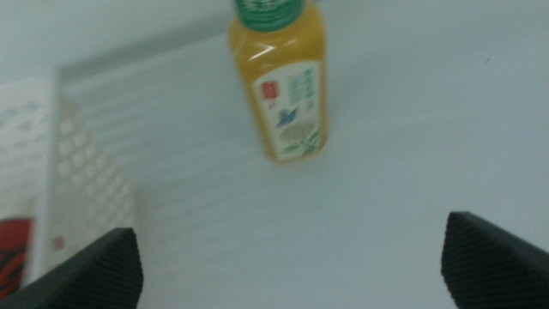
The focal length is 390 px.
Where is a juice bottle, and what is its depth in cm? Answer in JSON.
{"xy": [283, 86], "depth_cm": 24.9}
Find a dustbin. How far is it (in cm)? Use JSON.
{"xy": [81, 179], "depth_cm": 24.7}
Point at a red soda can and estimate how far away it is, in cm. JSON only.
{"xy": [15, 257], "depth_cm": 25.4}
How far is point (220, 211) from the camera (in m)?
0.34
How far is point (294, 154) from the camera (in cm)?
33.7
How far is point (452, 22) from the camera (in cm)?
38.2
